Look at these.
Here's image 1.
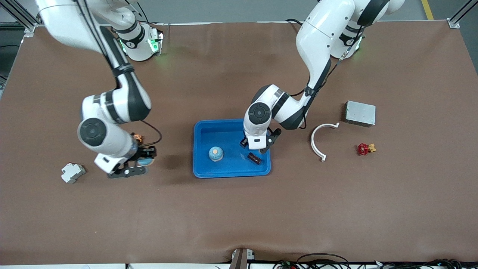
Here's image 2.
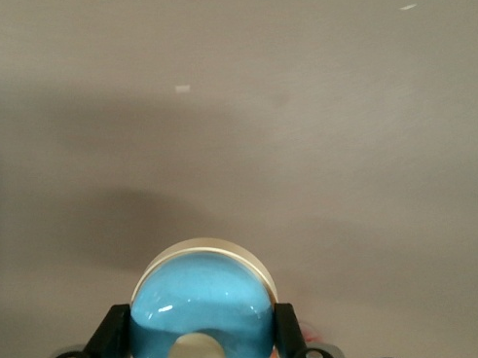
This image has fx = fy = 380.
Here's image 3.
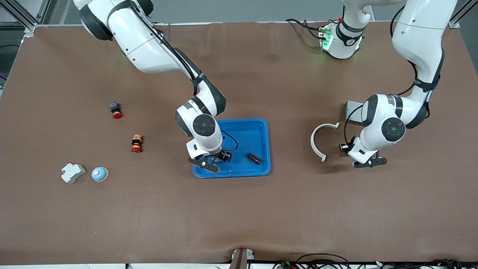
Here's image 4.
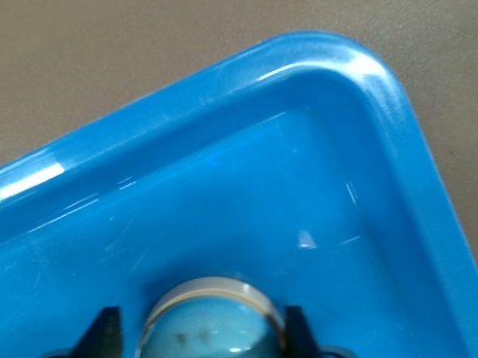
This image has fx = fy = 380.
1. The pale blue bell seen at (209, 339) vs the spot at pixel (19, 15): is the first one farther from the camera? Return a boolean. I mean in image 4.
false
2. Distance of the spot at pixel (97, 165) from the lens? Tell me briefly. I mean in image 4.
Around 132 mm.
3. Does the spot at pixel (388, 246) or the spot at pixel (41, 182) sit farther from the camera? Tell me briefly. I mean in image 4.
The spot at pixel (388, 246) is further.
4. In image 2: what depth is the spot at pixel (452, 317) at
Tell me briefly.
Close to 315 mm.
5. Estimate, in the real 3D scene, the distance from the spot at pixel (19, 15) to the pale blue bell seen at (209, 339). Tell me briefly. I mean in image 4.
Close to 154 mm.
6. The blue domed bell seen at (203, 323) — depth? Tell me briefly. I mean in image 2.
Close to 132 mm.
